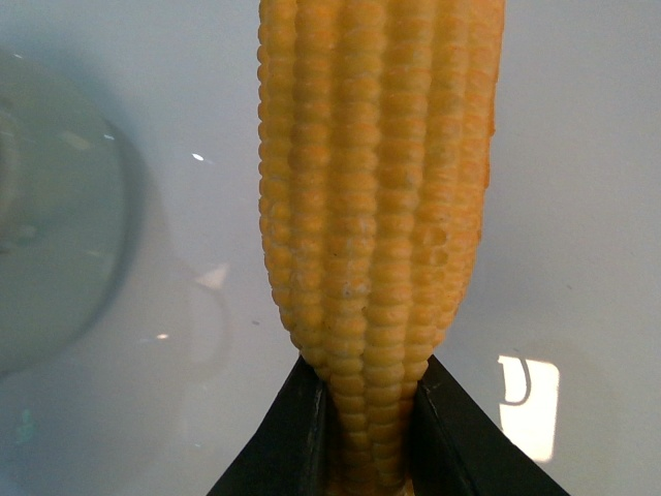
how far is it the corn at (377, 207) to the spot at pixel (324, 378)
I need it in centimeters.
About 3.2 cm, straight-line.
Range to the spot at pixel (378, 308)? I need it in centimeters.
6.9 cm.
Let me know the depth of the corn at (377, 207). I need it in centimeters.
Approximately 6.7 cm.
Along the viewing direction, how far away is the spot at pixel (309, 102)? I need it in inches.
Maybe 2.6 in.
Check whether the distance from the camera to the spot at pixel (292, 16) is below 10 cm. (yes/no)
yes
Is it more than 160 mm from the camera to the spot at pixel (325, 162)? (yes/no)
no
